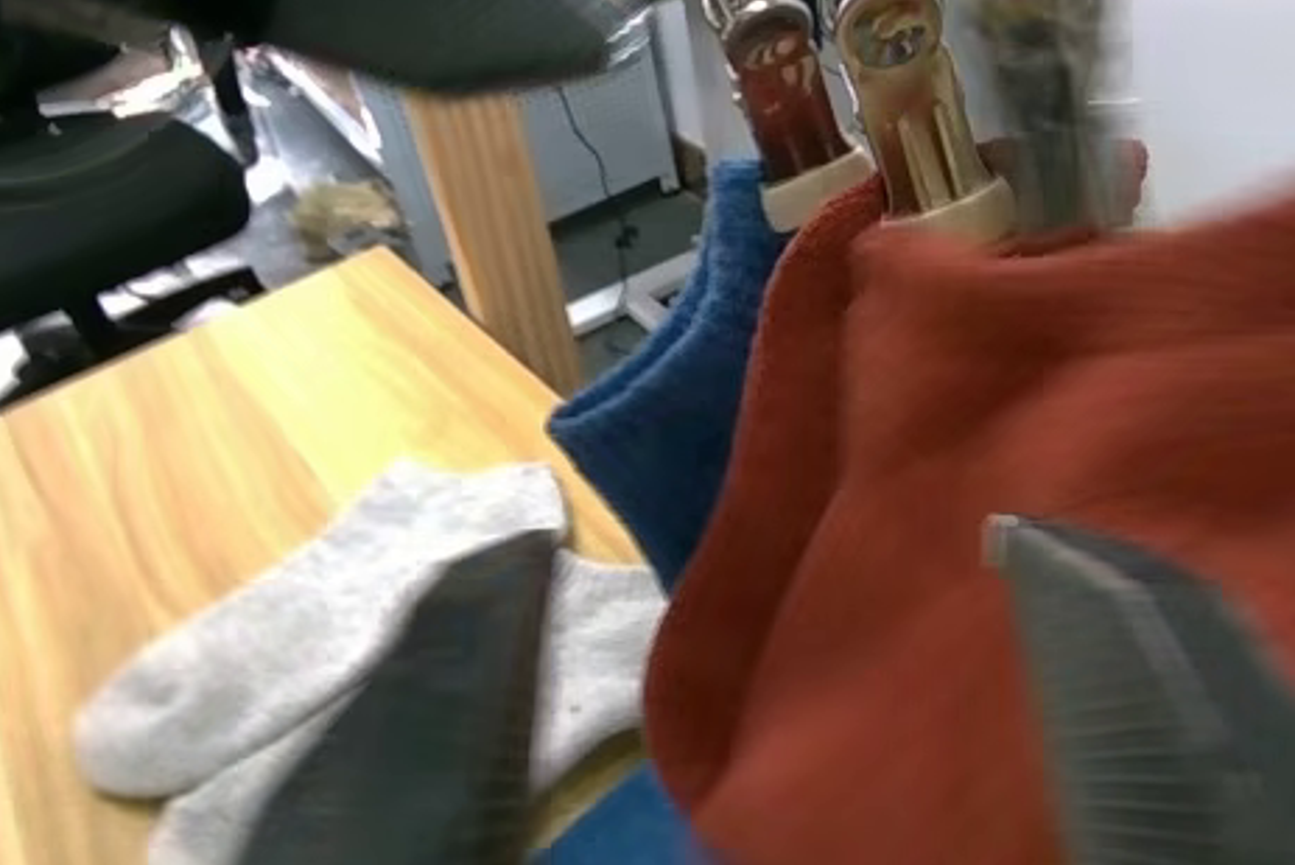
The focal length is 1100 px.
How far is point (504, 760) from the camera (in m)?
0.073
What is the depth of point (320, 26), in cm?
15.4
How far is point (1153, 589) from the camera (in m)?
0.080
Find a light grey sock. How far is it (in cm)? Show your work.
Position in the image: (258, 662)
Edge pixels: (94, 782), (525, 466)
Apparent size = sqrt((525 - 94)^2 + (782 - 466)^2) = 534 px
Actual size: about 20.8 cm
Depth = focal length * actual size / apparent size = 1100 * 20.8 / 534 = 42.8 cm
